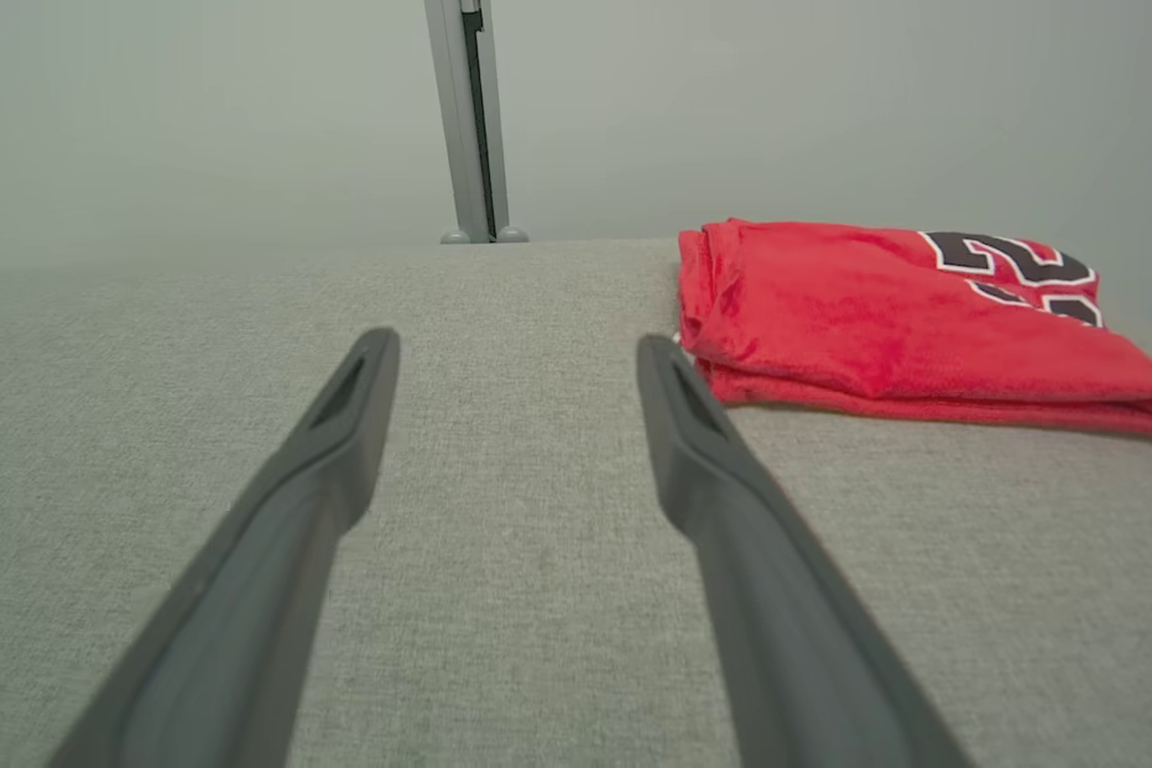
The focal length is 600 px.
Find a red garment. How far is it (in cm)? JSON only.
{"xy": [903, 324], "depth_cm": 27.1}
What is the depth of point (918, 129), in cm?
62.0
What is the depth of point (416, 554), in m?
0.21
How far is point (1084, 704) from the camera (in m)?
0.16
